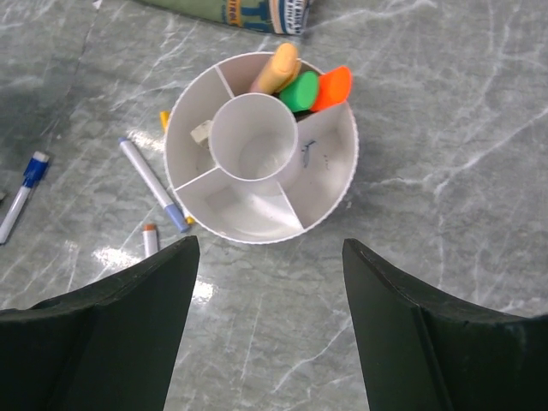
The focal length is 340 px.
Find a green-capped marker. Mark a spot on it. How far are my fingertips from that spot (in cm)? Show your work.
Where the fingertips would meet: pixel (268, 245), depth ≈ 14.9 cm
Green-capped marker: pixel (300, 94), depth ≈ 22.7 cm
Ahead = object depth − fingertip depth = 22.7 − 14.9 = 7.8 cm
Right of the fingertips ≈ 1.9 cm
Down from the fingertips ≈ -9.2 cm
Straight-line distance = √(ahead² + right² + down²) = √(7.8² + 1.9² + (-9.2)²) = 12.2 cm
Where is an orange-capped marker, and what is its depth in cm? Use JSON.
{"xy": [336, 83], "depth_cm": 22.9}
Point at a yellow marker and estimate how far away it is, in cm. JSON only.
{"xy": [278, 68], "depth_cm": 21.6}
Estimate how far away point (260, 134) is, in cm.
31.8
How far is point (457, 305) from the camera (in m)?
0.078
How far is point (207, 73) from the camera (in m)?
0.264
